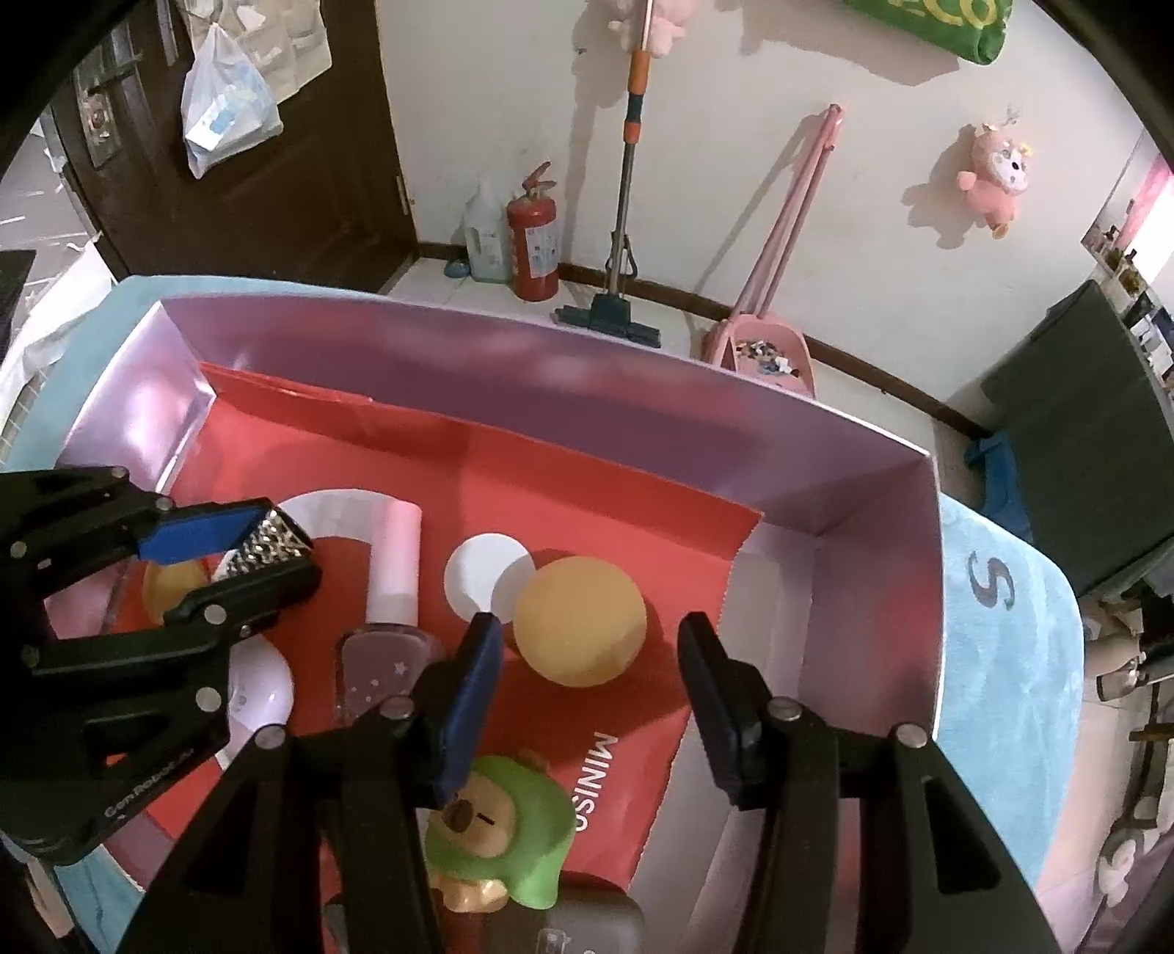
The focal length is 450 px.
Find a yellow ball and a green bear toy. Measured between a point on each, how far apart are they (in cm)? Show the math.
Yellow ball: at (580, 621), depth ≈ 12.5 cm
Green bear toy: at (500, 830), depth ≈ 8.6 cm
Gap across the image ≈ 4.9 cm
Depth gap = 12.5 - 8.6 = 3.9 cm
Total distance = sqrt(gap across the image^2 + depth gap^2) = sqrt(4.9^2 + 3.9^2) = 6.3 cm
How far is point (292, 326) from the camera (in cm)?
12.5
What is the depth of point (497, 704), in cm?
13.1
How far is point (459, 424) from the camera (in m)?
0.14
